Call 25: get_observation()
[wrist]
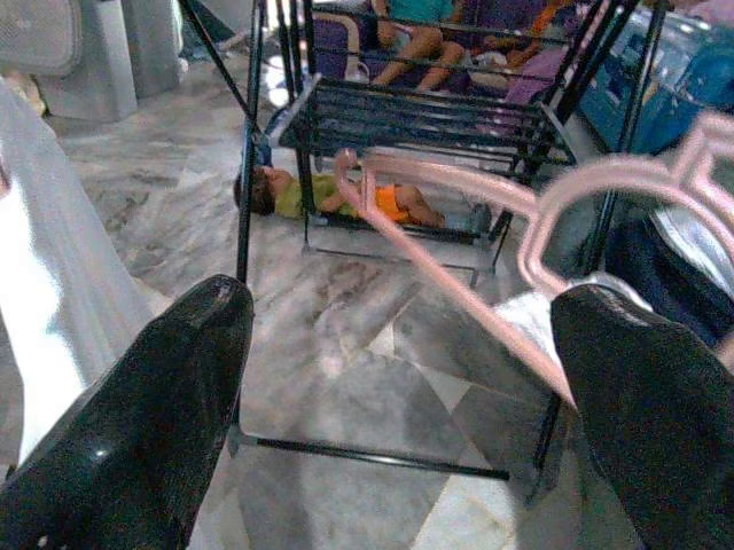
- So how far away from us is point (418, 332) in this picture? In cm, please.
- 103.3 centimetres
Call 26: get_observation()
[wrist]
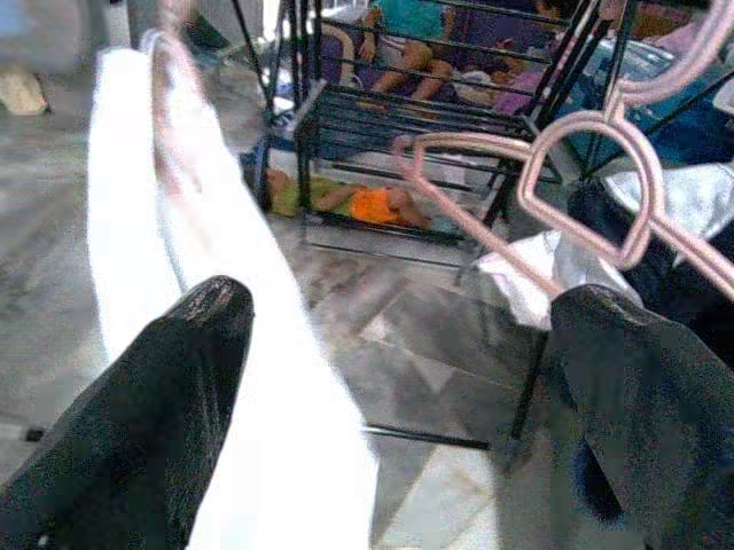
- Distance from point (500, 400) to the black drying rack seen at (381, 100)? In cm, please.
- 73.6 centimetres
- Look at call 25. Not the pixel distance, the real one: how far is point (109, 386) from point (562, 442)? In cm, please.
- 91.0 centimetres
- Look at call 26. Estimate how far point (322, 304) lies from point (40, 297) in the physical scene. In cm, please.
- 61.4 centimetres
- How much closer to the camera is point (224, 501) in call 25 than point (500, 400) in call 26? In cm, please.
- 19.3 centimetres
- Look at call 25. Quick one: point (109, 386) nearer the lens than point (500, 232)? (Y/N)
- Y
